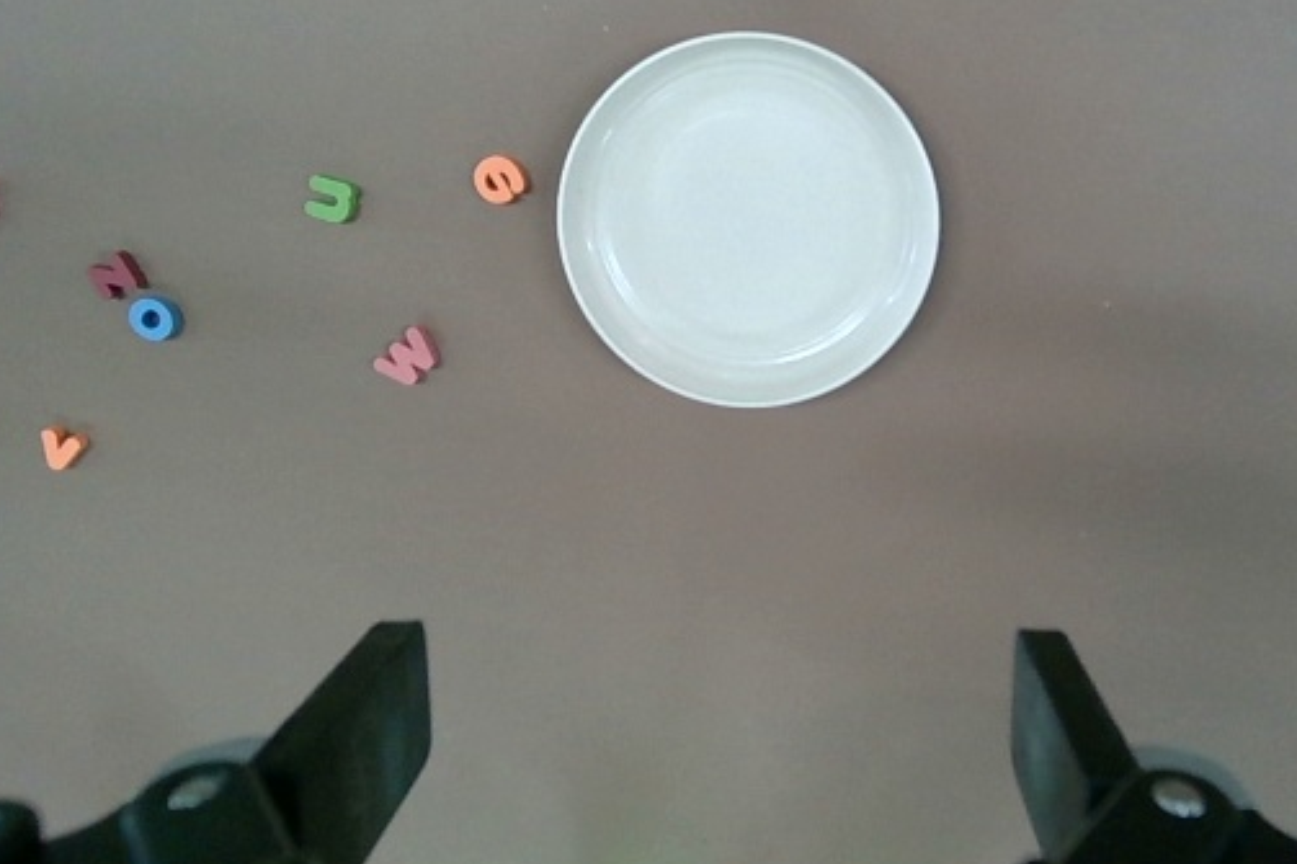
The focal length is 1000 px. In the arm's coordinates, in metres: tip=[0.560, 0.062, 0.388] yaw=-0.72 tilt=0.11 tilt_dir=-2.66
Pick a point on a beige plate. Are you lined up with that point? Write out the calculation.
Beige plate: at (751, 217)
Where the gripper would land: (797, 241)
Offset right in the image ≈ -0.025 m
Offset up in the image ≈ 0.013 m
Image right, in the arm's axes = (cos(yaw), sin(yaw)) = (cos(-0.72), sin(-0.72)) = (0.752, -0.659)
Image up, in the arm's axes = (-sin(yaw), cos(yaw)) = (0.659, 0.752)
Move = offset right * image right + offset up * image up = -0.025 * (0.752, -0.659) + 0.013 * (0.659, 0.752) = (-0.010, 0.026) m
Target = tip + move = (0.560, 0.062) + (-0.010, 0.026) = (0.550, 0.088) m
Length of the move = sqrt((-0.010)^2 + 0.026^2) = 0.028 m
Lined up (within 0.02 m)? 0.028 >= 0.02, so no
